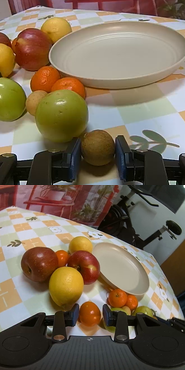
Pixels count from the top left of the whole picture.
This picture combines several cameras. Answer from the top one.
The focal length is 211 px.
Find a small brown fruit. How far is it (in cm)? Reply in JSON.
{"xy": [98, 147], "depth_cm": 13.0}
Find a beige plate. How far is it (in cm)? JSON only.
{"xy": [175, 47], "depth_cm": 29.1}
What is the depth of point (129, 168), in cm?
9.6
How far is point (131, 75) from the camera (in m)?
0.258
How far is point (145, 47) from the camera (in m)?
0.317
